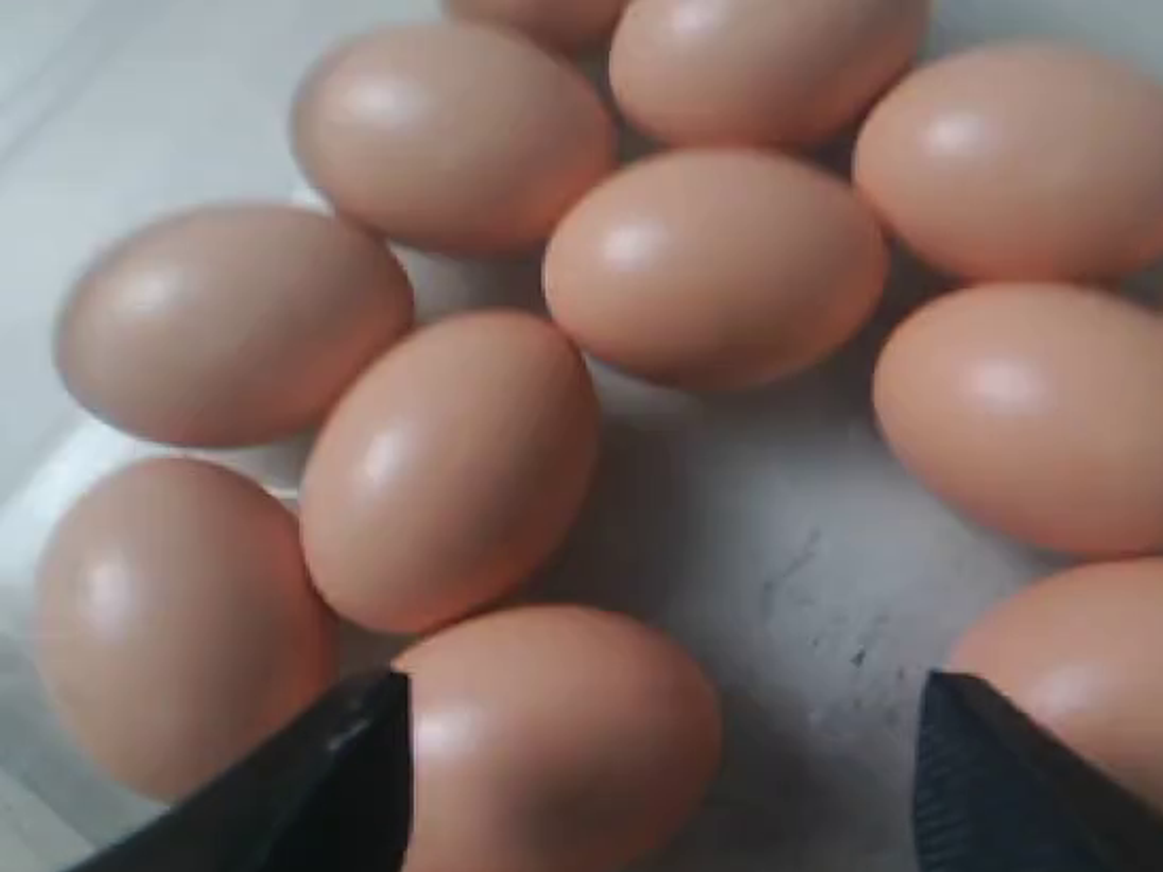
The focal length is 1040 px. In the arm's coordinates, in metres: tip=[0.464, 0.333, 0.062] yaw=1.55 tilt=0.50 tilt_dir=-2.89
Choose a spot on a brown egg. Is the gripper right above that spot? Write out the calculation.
Brown egg: at (219, 329)
Going straight down, the gripper lands at: (700, 710)
Offset right in the image ≈ -0.074 m
Offset up in the image ≈ 0.056 m
Image right, in the arm's axes = (cos(yaw), sin(yaw)) = (cos(1.55), sin(1.55)) = (0.021, 1.000)
Image up, in the arm's axes = (-sin(yaw), cos(yaw)) = (-1.000, 0.021)
Move = offset right * image right + offset up * image up = -0.074 * (0.021, 1.000) + 0.056 * (-1.000, 0.021) = (-0.058, -0.073) m
New position = tip + move = (0.464, 0.333) + (-0.058, -0.073) = (0.406, 0.260) m
Distance to move = sqrt((-0.058)^2 + (-0.073)^2) = 0.093 m
Lined up (within 0.02 m)? 0.093 >= 0.02, so no
